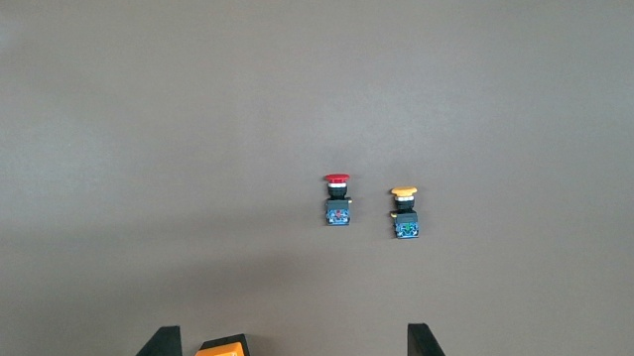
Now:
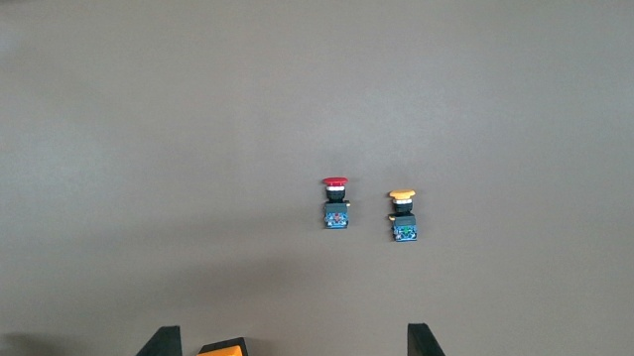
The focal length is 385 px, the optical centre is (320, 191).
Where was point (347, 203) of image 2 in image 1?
[349, 200]
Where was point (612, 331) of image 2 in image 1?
[613, 329]
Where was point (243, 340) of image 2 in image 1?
[244, 337]
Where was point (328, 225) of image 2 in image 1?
[330, 222]
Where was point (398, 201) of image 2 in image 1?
[400, 198]
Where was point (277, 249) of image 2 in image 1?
[278, 246]
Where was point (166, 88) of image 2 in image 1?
[167, 84]
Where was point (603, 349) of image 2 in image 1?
[604, 347]
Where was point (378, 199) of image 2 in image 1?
[380, 196]
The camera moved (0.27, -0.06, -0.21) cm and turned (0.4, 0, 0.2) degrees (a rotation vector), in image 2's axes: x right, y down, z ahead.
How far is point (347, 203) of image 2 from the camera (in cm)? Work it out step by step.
In image 1: (349, 200)
Lens distortion: small
Corrected for the turn = (349, 200) rotated by (-0.4, 0, -0.2) degrees = (349, 203)
Shift in x = 349 - 347 = 2 px, too small to triangulate
Depth ≈ 59.0 cm
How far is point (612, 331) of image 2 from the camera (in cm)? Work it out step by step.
In image 1: (613, 329)
Lens distortion: small
Corrected for the turn = (613, 329) rotated by (-0.4, 0, -0.2) degrees = (614, 331)
Shift in x = 614 - 612 = 2 px, too small to triangulate
Depth ≈ 62.7 cm
